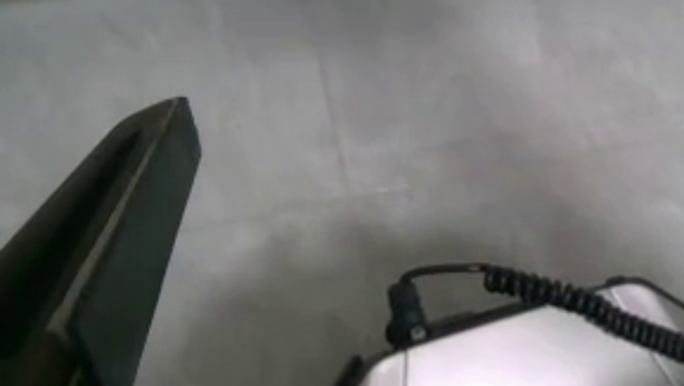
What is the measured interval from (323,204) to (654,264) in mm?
370

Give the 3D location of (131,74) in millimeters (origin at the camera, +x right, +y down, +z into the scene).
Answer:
(-207, -118, 787)

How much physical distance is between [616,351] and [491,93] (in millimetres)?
354

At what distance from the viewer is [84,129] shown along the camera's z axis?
0.770 m

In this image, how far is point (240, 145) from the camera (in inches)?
31.30

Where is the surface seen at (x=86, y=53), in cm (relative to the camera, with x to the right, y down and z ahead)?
(-24.9, -13.8, 78.2)

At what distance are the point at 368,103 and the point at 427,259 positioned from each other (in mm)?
177

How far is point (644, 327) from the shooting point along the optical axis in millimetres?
593

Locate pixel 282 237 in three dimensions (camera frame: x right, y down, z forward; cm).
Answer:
(-5.8, 4.3, 77.9)

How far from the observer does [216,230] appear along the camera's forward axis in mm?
772

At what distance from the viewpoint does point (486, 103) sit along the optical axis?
851 millimetres

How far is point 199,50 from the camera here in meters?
0.804

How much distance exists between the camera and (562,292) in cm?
59.7

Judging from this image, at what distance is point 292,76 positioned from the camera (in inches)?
32.28

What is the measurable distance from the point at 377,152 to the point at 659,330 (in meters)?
0.343

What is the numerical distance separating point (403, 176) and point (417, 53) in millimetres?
144

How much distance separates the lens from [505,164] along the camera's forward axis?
32.85 inches

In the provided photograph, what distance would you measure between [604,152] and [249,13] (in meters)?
0.421
